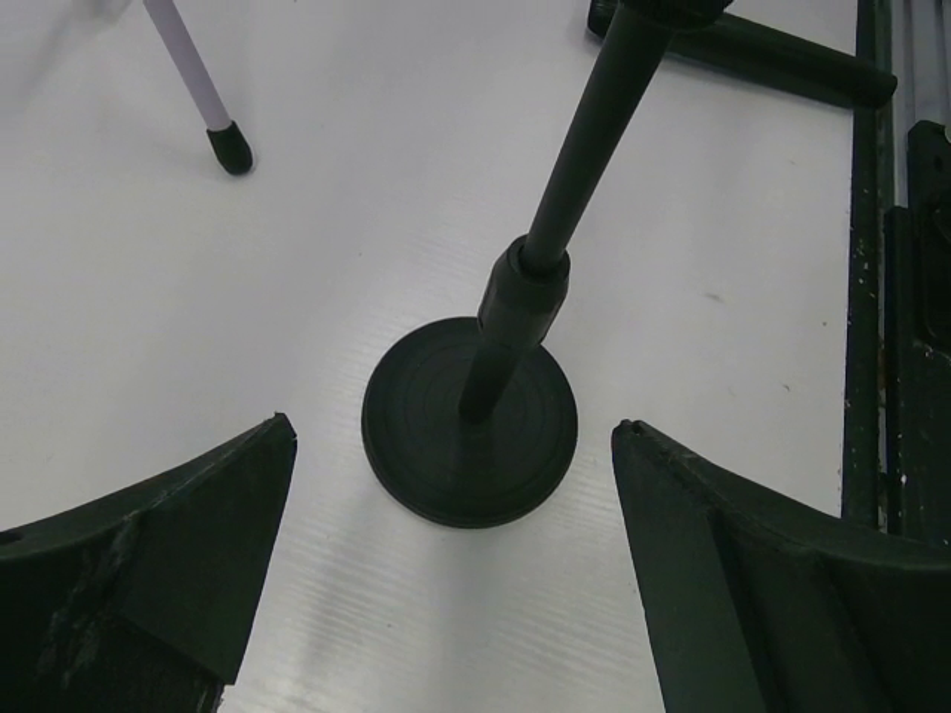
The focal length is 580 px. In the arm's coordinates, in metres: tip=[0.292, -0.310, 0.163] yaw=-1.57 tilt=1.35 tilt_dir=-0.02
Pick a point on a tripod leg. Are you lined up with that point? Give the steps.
Tripod leg: at (201, 89)
Where the gripper would land if lowered straight down: (431, 539)
Error right in the picture ≈ -0.134 m
Error up in the picture ≈ 0.219 m
Picture right, in the arm's axes = (cos(yaw), sin(yaw)) = (cos(-1.57), sin(-1.57)) = (0.001, -1.000)
Picture up, in the arm's axes = (-sin(yaw), cos(yaw)) = (1.000, 0.001)
Move = error right × picture right + error up × picture up = -0.134 × (0.001, -1.000) + 0.219 × (1.000, 0.001) = (0.219, 0.134) m
New position = tip + move = (0.292, -0.310) + (0.219, 0.134) = (0.511, -0.176) m
Length of the move = √(0.219² + 0.134²) = 0.257 m
Lined up (within 0.02 m)? 0.257 ≥ 0.02, so no
